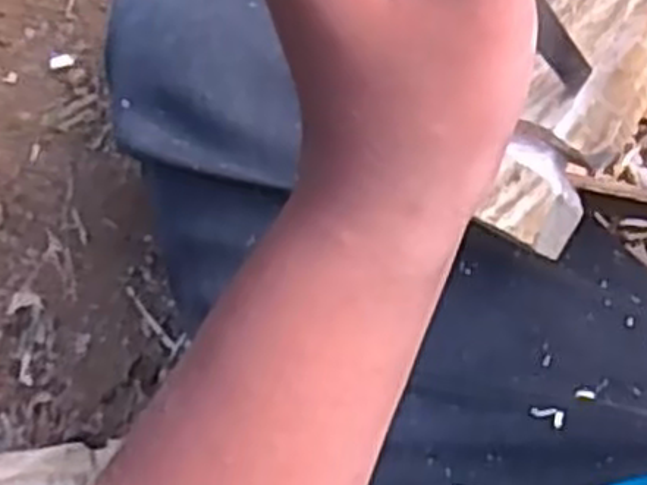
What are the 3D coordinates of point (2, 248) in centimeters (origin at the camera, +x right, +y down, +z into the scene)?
(-20.6, 0.1, 76.5)

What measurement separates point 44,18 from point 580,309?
0.498 meters

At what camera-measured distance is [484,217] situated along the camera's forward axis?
1.217 ft

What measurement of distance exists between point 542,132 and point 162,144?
201 mm

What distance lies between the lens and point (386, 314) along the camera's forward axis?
0.865 ft

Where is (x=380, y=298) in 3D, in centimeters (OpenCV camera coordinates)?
(1.5, 1.4, 26.0)

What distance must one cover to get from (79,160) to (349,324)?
0.523 meters

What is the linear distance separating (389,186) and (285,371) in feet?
0.175

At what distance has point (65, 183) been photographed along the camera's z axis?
753 mm

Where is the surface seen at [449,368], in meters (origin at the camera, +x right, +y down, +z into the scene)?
(0.054, 0.053, 0.432)

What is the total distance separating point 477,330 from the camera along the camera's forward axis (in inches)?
17.16

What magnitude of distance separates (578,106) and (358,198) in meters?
0.150

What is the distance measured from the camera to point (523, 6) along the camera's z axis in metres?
0.229

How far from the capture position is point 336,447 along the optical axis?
278 millimetres

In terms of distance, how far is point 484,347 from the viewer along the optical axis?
433 millimetres

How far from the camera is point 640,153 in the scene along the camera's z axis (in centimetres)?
61.2

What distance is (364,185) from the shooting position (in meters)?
0.249
